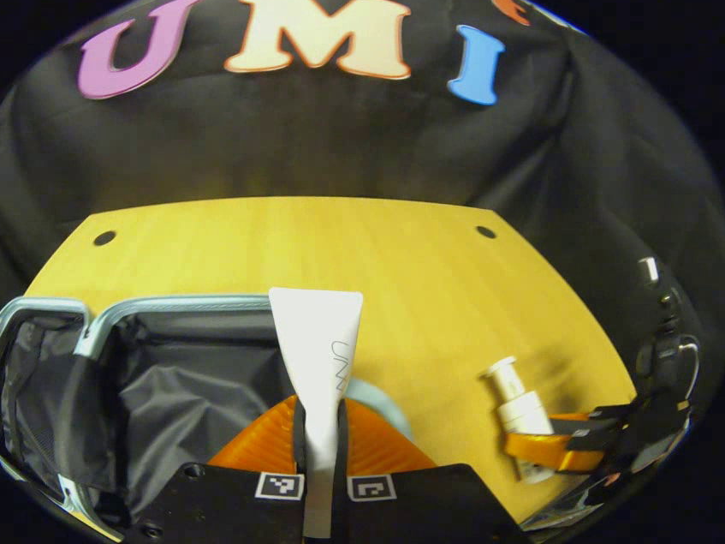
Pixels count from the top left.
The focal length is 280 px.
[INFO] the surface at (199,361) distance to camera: 22.7 cm
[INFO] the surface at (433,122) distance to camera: 53.7 cm
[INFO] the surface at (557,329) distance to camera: 39.5 cm
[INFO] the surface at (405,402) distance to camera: 26.4 cm
